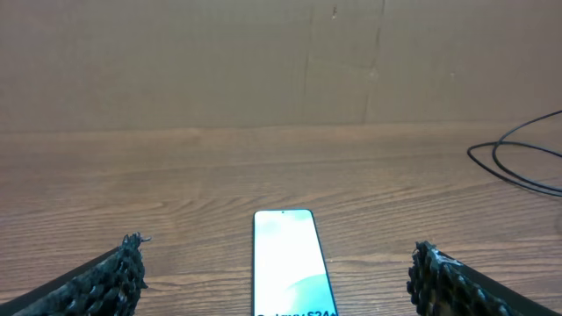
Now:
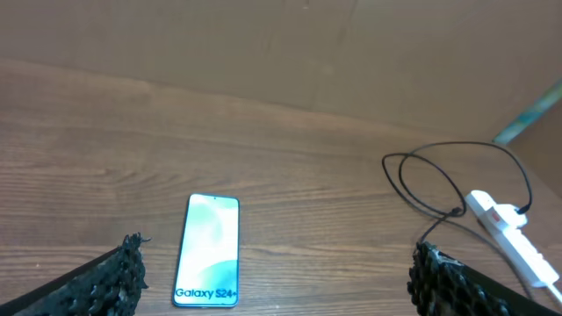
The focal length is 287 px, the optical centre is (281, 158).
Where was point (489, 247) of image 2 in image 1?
out of view
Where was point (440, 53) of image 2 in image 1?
[494, 26]
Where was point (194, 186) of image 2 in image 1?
[257, 205]
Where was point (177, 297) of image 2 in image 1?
out of view
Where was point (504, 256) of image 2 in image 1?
out of view
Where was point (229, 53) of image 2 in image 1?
[269, 80]
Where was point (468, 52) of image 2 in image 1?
[528, 15]
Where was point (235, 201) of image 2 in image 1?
[307, 212]
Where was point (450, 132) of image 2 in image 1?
[538, 116]
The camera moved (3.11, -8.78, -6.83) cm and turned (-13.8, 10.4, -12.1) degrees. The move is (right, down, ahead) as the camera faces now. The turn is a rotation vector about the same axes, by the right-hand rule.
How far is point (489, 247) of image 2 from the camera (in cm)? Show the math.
In image 1: out of view, so can't triangulate
Depth: about 56.3 cm
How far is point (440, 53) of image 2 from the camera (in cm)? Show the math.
In image 1: (494, 26)
Lens distortion: small
Without the rotation = (494, 26) rotated by (13.8, -10.4, 12.1) degrees = (471, 0)
Disparity in y = 0 - 53 = -53 px
Pixels from centre = 0 - 158 = -158 px
Depth = (focal length * move down - pixels from centre * move ahead) / disparity = (287 * (-8.78) - (-158) * (-6.83)) / (-53) = (-2519.86 - 1079.14) / (-53) = -3599 / (-53) = 67.9 cm
